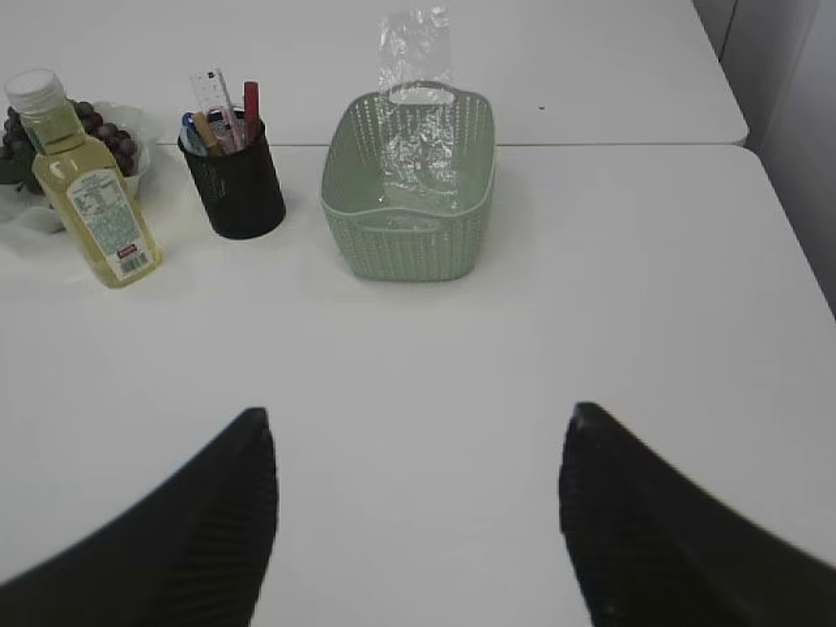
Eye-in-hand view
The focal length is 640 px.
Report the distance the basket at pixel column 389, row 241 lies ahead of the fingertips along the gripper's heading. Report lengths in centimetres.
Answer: 41.7 cm.
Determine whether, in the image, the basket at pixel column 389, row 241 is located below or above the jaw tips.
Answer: Above.
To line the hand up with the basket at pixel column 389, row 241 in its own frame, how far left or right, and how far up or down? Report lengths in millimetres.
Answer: 14 mm left, then 117 mm down.
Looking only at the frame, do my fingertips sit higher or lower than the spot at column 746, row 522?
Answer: Higher.
